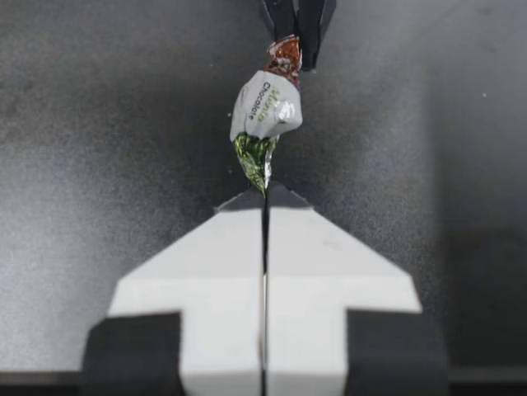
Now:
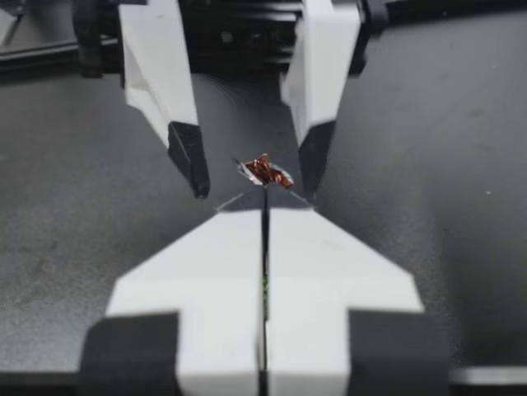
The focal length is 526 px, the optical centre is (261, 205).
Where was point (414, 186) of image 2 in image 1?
[415, 76]
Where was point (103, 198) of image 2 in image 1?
[85, 40]
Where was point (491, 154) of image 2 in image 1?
[494, 55]
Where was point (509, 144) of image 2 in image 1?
[513, 48]
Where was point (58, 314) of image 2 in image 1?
[36, 160]
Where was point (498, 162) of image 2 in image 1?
[499, 65]
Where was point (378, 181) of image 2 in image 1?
[379, 66]
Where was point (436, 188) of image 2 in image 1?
[436, 82]
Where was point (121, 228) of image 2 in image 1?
[105, 77]
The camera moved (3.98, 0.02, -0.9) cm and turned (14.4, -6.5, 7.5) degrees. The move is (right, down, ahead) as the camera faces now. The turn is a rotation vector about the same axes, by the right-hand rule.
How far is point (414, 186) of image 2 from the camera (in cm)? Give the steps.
In image 1: (415, 76)
Lens distortion: small
Without the rotation = (415, 76) rotated by (-14.4, 6.5, -7.5) degrees = (466, 185)
Disparity in x = 466 − 414 = 52 px
Pixels from centre = 466 − 261 = 205 px
Depth = (focal length × move right − pixels from centre × move ahead) ÷ disparity = (526 × 3.98 − 205 × (-0.9)) ÷ 52 = (2093.48 − (-184.5)) ÷ 52 = 2277.98 ÷ 52 = 43.8 cm
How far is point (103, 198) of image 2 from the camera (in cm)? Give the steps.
In image 1: (85, 40)
Lens distortion: small
Without the rotation = (85, 40) rotated by (-14.4, 6.5, -7.5) degrees = (145, 199)
Disparity in x = 145 − 103 = 42 px
Pixels from centre = 145 − 261 = -116 px
Depth = (focal length × move right − pixels from centre × move ahead) ÷ disparity = (526 × 3.98 − (-116) × (-0.9)) ÷ 42 = (2093.48 − 104.4) ÷ 42 = 1989.08 ÷ 42 = 47.4 cm
